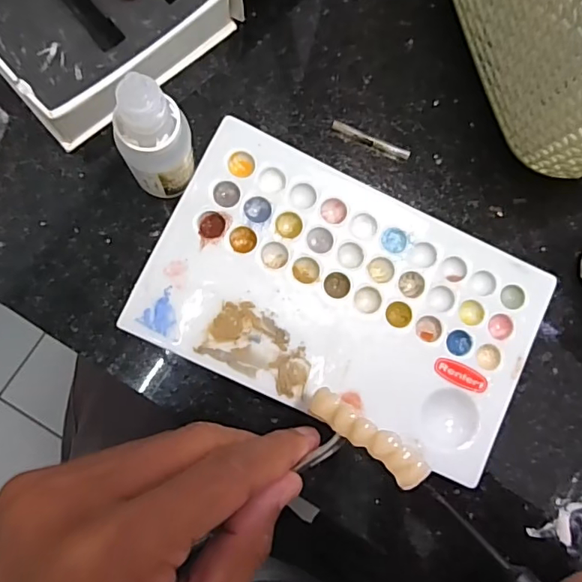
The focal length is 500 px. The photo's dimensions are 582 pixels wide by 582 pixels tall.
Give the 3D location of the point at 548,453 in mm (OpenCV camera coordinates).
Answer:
(111, 70, 216)

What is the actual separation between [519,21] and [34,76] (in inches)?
6.98

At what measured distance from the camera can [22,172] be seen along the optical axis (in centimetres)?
20.0

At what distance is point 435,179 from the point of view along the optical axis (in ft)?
0.723

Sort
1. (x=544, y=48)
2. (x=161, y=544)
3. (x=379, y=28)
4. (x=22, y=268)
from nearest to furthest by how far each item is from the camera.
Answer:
(x=161, y=544) → (x=544, y=48) → (x=22, y=268) → (x=379, y=28)

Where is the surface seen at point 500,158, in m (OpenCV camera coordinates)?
(0.093, -0.059, 0.224)

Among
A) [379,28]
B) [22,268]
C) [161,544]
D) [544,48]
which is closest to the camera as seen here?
[161,544]

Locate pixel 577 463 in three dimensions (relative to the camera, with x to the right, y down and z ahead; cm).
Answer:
(12.4, 7.5, 21.7)

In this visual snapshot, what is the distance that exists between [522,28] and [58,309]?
204 mm

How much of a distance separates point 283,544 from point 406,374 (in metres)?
0.295

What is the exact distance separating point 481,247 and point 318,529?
31.6cm

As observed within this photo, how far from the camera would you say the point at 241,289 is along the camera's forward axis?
0.643 ft

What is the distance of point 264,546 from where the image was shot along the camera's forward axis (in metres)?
0.165

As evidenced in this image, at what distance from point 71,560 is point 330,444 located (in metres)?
0.087

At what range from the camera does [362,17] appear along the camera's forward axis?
223 mm

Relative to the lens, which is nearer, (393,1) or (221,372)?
(221,372)

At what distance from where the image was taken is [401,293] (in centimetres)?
20.4

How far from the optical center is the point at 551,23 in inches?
6.62

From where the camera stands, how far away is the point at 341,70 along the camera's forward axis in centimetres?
21.9

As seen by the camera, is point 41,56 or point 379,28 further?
point 379,28

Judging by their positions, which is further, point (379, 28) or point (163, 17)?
point (379, 28)

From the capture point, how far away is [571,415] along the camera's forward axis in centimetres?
21.9

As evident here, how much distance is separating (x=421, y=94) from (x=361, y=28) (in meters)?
0.039
